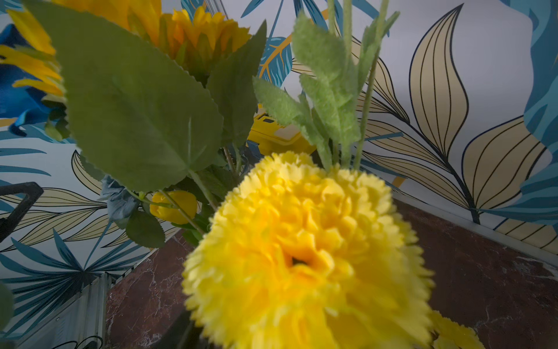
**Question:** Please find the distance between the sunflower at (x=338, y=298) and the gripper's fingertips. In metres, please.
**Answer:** 0.054 metres

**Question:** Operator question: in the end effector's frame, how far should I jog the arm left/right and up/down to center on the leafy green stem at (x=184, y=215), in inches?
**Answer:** 3.6 inches to the left / 1.5 inches down

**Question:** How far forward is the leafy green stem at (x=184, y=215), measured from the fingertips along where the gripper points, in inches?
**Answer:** 3.8 inches

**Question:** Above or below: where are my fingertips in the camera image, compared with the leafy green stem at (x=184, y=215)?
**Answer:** below

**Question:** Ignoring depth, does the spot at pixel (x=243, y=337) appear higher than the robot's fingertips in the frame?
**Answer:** no

